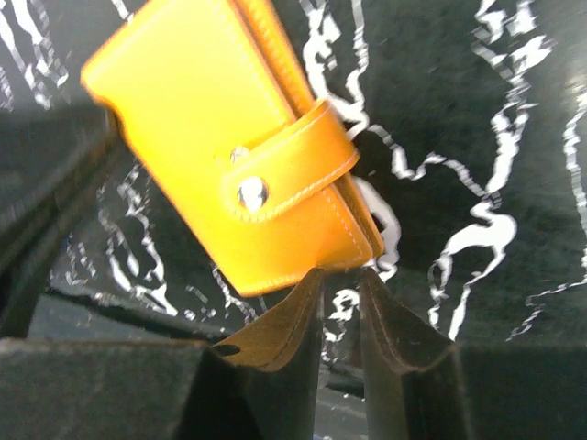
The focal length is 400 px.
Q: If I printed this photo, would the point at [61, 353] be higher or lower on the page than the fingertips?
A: lower
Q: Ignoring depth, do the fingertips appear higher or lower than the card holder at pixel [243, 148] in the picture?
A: lower
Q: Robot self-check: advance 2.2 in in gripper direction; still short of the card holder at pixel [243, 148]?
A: no
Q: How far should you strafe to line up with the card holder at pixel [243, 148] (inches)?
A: 1.2 to the left
